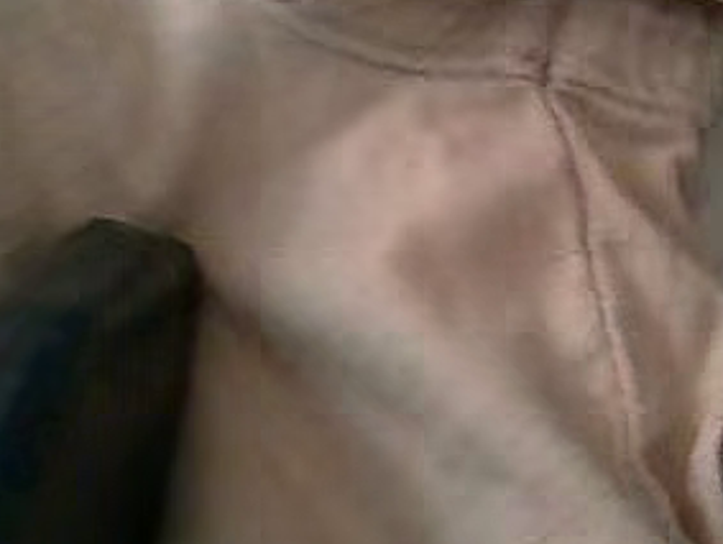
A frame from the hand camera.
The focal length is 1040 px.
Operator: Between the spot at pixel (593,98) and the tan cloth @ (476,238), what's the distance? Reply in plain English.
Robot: The distance of the spot at pixel (593,98) from the tan cloth @ (476,238) is about 1.9cm.
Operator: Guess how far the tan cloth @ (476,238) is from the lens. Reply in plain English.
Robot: The camera is separated from the tan cloth @ (476,238) by 9.6cm.
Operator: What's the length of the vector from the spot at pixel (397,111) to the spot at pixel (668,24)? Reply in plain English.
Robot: The distance of the spot at pixel (397,111) from the spot at pixel (668,24) is about 2.7cm.
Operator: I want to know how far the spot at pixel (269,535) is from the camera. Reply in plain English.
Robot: The spot at pixel (269,535) lies at roughly 8.6cm from the camera.
